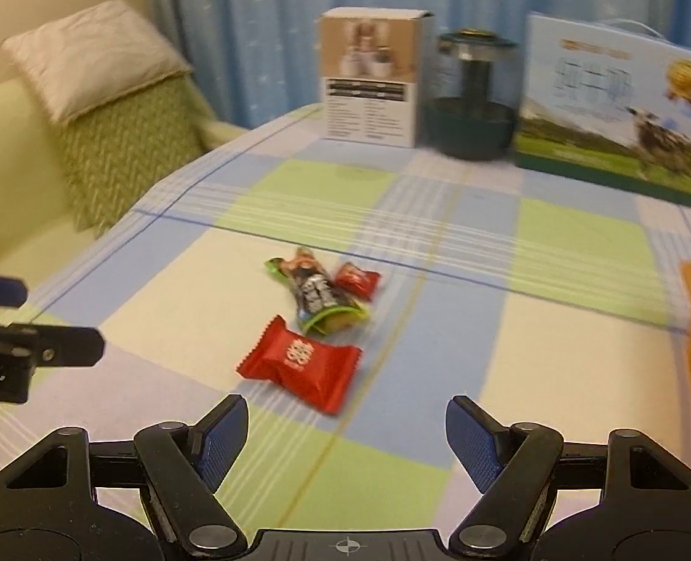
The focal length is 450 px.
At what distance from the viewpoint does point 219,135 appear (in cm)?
125.8

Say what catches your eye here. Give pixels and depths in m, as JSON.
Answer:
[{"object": "red pillow-shaped packet", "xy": [301, 364], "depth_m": 0.278}, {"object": "small red candy", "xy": [356, 279], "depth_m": 0.359}]

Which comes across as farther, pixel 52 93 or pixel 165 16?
pixel 165 16

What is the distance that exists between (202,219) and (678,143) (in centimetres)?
57.3

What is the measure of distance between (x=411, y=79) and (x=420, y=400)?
1.431ft

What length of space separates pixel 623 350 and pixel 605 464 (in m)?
0.273

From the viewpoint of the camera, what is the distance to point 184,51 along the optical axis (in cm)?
133.9

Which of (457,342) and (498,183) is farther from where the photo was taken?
(498,183)

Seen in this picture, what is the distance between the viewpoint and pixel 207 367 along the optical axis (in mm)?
309

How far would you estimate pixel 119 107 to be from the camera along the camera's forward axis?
1.055 meters

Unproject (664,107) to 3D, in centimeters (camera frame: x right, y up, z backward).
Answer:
(38.2, 21.1, -43.2)

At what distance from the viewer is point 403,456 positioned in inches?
9.78

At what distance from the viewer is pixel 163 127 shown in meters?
1.151

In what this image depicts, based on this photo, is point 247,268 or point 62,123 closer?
point 247,268

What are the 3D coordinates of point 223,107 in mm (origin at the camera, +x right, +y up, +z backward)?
(-398, 569, -1411)

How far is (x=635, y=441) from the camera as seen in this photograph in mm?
76

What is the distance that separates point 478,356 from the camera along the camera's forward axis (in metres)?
0.308

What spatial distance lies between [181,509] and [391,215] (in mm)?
418
